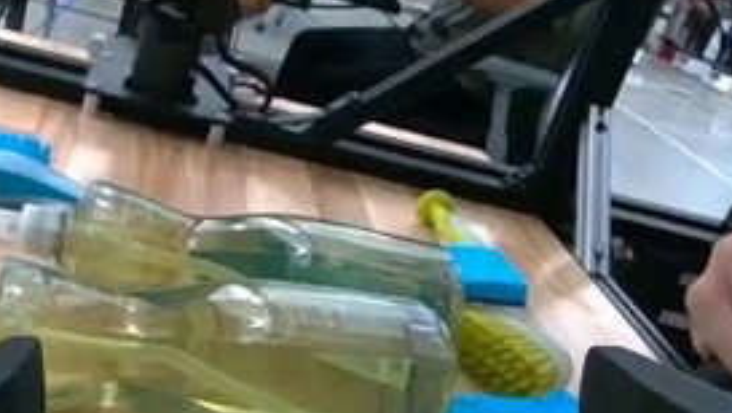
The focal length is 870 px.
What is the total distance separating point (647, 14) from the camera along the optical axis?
81.7 centimetres

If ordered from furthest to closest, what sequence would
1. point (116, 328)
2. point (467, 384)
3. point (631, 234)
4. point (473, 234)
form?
1. point (631, 234)
2. point (473, 234)
3. point (467, 384)
4. point (116, 328)

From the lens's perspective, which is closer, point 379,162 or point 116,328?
point 116,328

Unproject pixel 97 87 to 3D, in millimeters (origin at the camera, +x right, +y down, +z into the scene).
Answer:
(-238, -106, 752)

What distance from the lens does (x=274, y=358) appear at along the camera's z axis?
0.380 metres

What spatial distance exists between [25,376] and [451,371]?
0.323 meters

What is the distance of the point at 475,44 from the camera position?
0.819 m

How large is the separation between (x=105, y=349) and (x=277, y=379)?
7.6cm

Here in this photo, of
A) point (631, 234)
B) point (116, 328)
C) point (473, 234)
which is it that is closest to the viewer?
point (116, 328)

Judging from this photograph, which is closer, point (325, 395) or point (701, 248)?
point (325, 395)

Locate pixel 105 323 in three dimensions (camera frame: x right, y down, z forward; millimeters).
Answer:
(-112, 50, 361)

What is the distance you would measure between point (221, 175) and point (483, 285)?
0.243 meters

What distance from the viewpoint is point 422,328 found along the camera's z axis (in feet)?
1.320

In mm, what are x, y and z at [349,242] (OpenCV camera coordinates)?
(-10, 19, 451)

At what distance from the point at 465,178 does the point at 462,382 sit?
38.1cm

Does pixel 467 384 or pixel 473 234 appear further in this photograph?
pixel 473 234

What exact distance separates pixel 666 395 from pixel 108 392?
311mm

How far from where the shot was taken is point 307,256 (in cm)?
43.2

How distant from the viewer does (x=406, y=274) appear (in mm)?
449

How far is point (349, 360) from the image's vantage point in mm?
389

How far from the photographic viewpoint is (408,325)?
401mm

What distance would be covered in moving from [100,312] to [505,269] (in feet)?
1.134

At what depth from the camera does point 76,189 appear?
1.722ft
